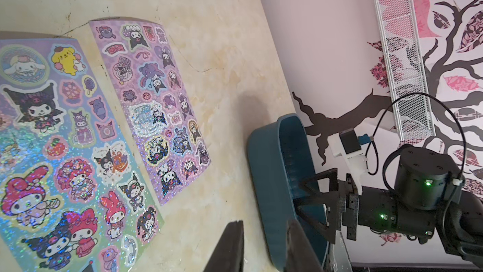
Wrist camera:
Relative to the jaws and in their own frame, the thin lilac cartoon sticker sheet @ (x=23, y=121) is 0.148 meters to the left, 0.014 meters up and 0.061 meters forward.
